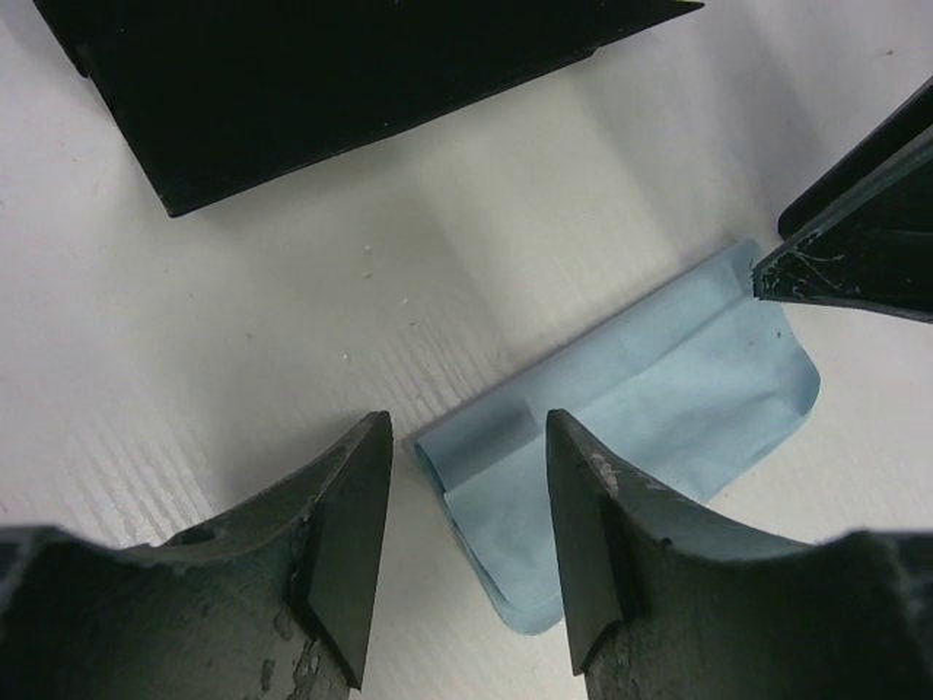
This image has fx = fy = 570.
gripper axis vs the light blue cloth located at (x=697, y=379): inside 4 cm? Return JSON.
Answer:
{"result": false}
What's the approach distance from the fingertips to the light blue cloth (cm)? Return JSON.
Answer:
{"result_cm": 3.0}
